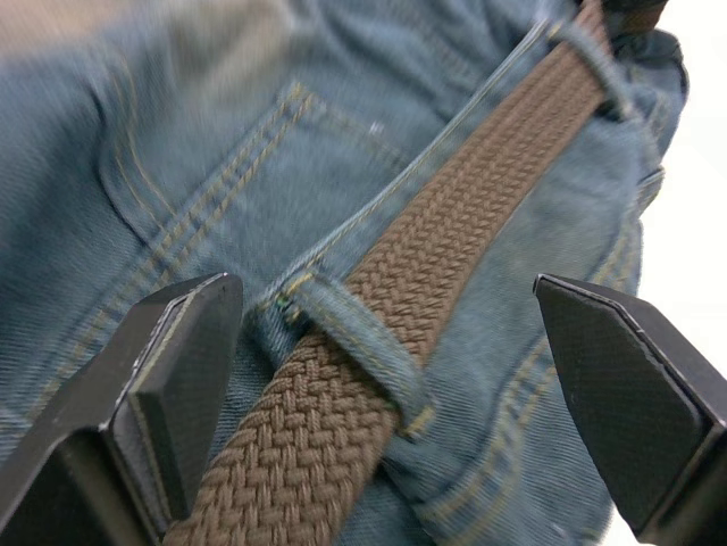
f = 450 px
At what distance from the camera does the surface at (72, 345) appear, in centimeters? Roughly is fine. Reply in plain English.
The surface at (72, 345) has a depth from the camera of 10 centimeters.
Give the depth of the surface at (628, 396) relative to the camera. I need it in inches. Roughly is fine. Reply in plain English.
Seen from the camera, the surface at (628, 396) lies at a depth of 3 inches.
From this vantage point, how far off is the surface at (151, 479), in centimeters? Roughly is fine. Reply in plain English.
The estimated depth of the surface at (151, 479) from the camera is 6 centimeters.
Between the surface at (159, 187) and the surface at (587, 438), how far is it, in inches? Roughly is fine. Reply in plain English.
The distance separating the surface at (587, 438) and the surface at (159, 187) is roughly 5 inches.
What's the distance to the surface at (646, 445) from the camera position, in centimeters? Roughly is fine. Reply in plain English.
The surface at (646, 445) appears at a camera distance of 7 centimeters.
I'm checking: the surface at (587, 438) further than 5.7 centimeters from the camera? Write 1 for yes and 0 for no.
1
